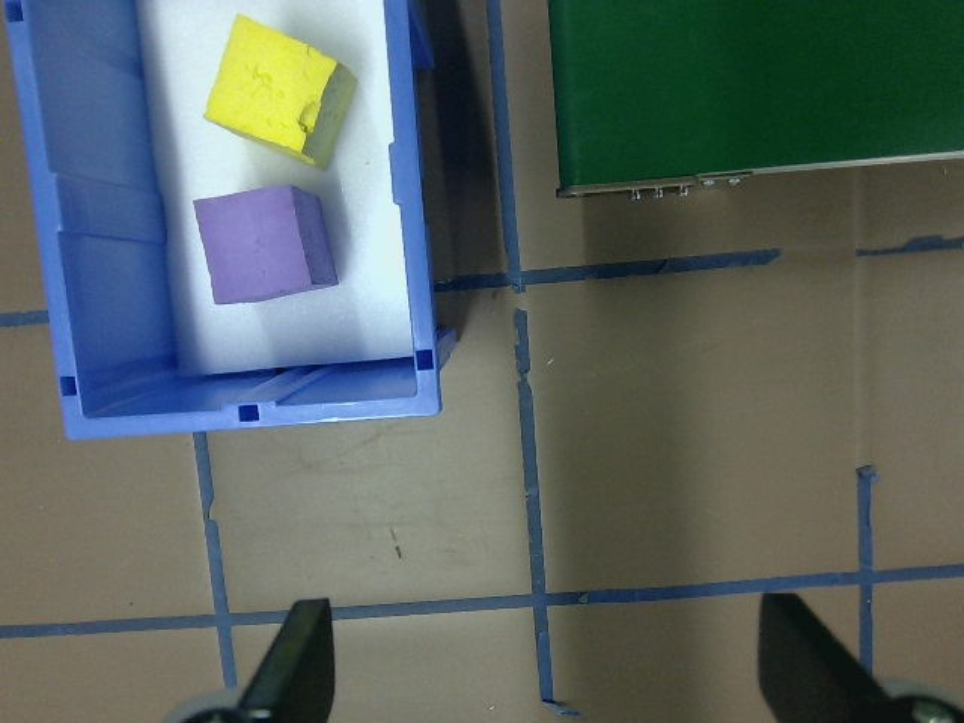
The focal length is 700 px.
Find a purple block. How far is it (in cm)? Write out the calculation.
Pixel: (265, 240)
Opposite edges: (207, 255), (324, 229)
Size in pixels = √((324 − 207)² + (255 − 229)²) = 120 px
True size ≈ 7.2 cm
Distance = focal length × true size / size in pixels = 700 × 7.2 / 120 = 42.0 cm
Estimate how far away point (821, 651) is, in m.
0.116
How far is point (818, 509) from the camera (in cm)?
50.7
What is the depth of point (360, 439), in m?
0.513
